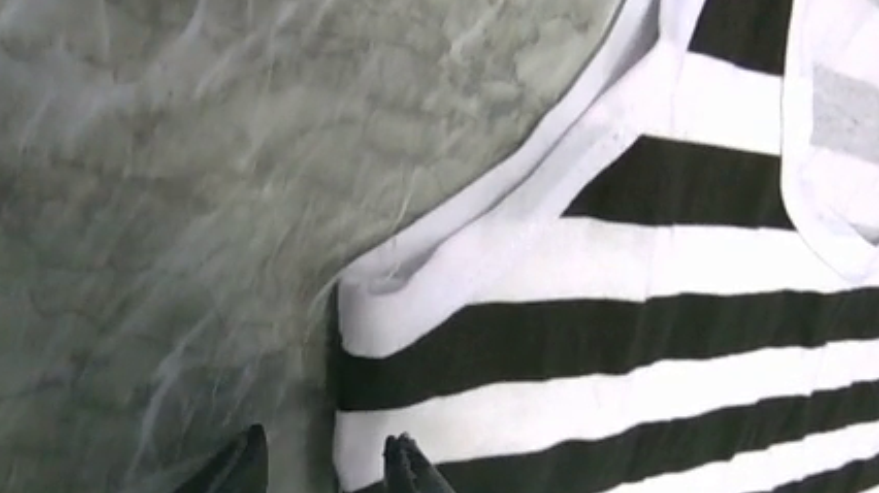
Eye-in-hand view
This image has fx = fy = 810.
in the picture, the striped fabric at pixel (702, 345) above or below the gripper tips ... Above.
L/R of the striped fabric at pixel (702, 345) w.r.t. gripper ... Right.
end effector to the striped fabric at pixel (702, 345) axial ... 66 mm.
